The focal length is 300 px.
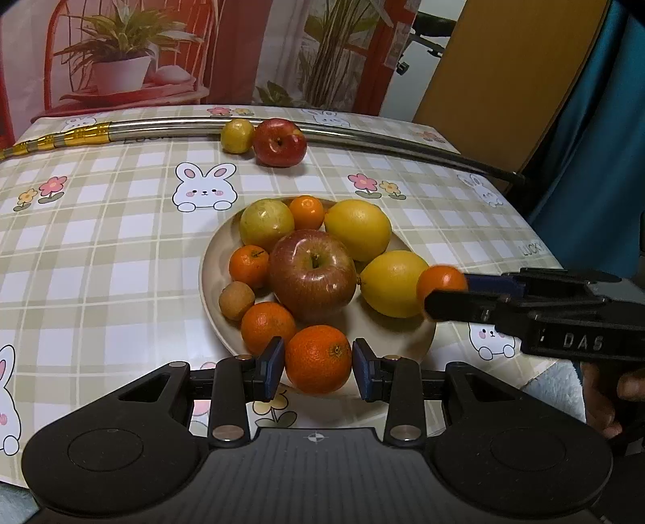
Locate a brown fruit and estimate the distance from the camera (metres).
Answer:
[236, 300], 0.193 metres

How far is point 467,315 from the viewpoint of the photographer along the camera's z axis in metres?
0.134

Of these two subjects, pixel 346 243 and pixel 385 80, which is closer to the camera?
pixel 346 243

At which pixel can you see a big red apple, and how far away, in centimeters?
[313,272], 17.5 centimeters

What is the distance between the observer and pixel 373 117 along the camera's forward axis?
0.603m

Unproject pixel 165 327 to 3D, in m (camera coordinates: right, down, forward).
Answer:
(-0.112, 0.042, 0.200)

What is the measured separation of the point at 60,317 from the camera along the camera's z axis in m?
0.170

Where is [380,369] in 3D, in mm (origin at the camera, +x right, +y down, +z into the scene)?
(24, 37, 105)

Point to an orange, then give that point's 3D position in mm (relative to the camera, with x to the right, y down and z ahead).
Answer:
(319, 359), at (1, 38, 124)

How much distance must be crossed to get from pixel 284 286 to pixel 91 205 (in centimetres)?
25.0

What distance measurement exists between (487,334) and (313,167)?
29.1 centimetres

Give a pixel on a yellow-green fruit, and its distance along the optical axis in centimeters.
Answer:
[266,223], 22.7 centimeters

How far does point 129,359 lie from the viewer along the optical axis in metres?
0.175

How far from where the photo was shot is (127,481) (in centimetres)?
3.7

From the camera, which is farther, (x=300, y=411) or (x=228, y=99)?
(x=228, y=99)

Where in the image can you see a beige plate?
[210,278]

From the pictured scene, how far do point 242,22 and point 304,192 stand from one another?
52.5 cm

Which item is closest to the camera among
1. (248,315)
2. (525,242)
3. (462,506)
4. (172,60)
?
(462,506)

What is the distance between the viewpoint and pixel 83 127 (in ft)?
0.978

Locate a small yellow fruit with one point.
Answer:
[237,135]

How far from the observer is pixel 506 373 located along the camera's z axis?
24.3cm

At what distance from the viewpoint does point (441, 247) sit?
1.114 ft

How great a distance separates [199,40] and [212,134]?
1.226 ft
